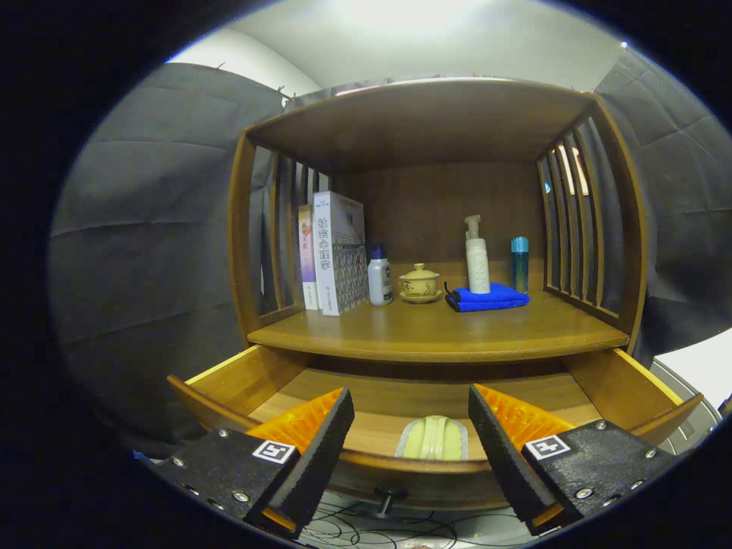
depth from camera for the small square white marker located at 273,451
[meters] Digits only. 0.063
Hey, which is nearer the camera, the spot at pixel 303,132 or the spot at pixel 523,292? spot at pixel 303,132
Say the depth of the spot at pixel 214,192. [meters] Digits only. 0.819
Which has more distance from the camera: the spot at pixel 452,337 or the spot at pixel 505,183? spot at pixel 505,183
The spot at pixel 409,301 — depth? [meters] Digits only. 0.494
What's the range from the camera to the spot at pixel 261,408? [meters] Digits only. 0.300
